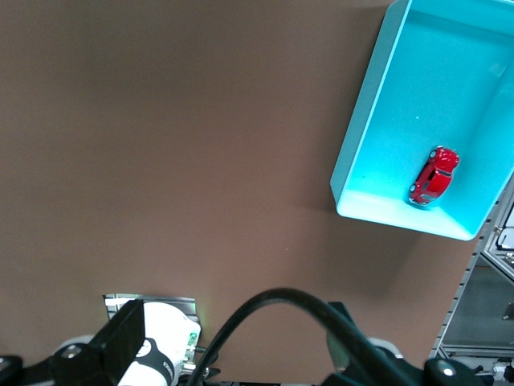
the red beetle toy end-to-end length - 10 centimetres
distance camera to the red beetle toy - 50 centimetres
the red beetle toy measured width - 5 centimetres
